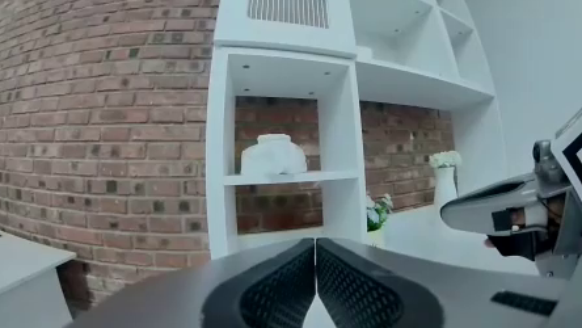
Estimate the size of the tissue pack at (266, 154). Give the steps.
Physical span ~ 11.5 cm
Edge pixels: (241, 154), (304, 154)
Apparent span = 304 - 241 = 63 px
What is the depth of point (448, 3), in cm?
74.9
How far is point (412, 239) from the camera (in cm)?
59.5
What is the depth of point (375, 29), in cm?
73.1
